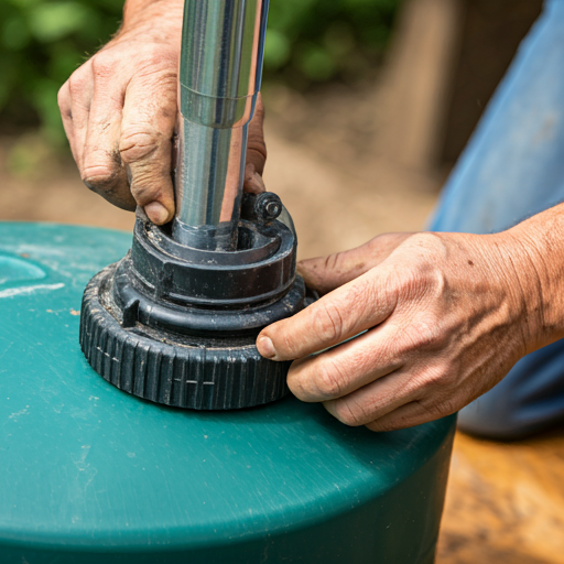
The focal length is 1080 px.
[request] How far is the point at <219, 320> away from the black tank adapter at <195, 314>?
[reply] 1.3 centimetres
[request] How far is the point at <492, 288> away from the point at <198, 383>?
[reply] 18.0 centimetres
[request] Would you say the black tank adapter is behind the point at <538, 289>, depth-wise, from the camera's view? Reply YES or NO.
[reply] NO
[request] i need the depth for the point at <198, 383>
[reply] 55.3 centimetres
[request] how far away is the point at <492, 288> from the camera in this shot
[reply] 61.4 centimetres
